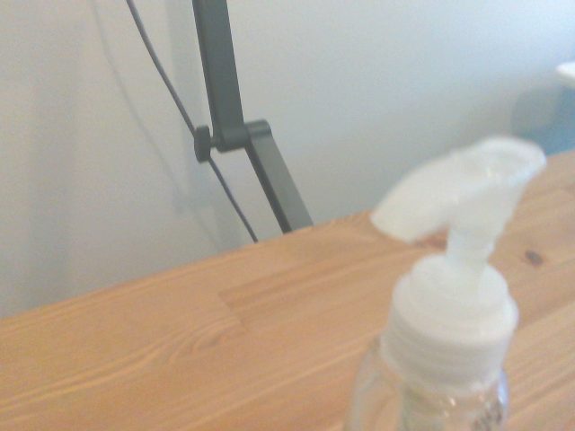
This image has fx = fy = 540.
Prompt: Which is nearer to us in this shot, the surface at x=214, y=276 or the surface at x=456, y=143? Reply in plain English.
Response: The surface at x=214, y=276, by the look of it.

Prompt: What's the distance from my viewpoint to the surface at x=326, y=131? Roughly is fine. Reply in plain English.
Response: 28 inches.

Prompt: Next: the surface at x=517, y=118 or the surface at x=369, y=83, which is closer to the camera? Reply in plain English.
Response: Pretty sure it's the surface at x=369, y=83.

